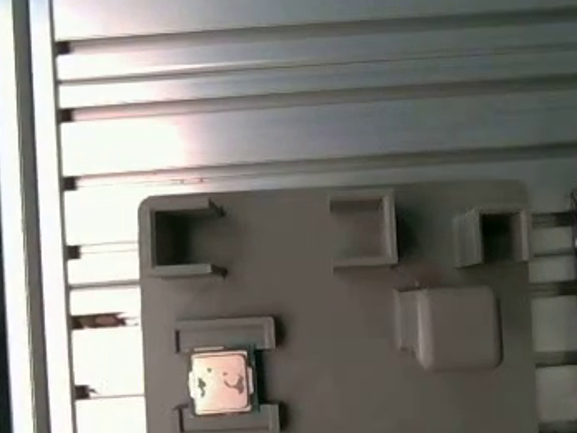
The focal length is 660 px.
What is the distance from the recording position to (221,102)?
39.0cm

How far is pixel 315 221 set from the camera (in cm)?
37.0

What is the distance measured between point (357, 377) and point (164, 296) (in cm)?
11.7

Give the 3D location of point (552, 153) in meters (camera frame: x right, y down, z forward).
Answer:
(0.154, -0.037, 0.374)

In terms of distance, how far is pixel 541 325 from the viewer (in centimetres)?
36.3

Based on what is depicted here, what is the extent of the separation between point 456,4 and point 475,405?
0.762 ft

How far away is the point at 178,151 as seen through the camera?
0.39 m

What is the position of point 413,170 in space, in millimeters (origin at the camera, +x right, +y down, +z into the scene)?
(73, -26, 378)

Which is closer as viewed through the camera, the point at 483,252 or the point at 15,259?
the point at 483,252

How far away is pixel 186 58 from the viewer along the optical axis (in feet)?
1.29

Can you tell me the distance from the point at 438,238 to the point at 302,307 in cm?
8.6

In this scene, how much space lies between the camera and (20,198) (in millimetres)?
388

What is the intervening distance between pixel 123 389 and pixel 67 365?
35 millimetres

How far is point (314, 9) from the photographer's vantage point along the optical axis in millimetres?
392

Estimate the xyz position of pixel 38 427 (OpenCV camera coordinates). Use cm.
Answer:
(-14.2, 12.0, 37.3)

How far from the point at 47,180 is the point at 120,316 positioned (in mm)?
89

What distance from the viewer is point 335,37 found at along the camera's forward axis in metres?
0.39

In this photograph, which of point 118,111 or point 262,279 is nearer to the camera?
point 262,279

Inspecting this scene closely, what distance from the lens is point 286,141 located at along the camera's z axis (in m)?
0.38

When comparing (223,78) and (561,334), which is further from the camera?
(223,78)

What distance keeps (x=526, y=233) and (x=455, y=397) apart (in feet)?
0.33
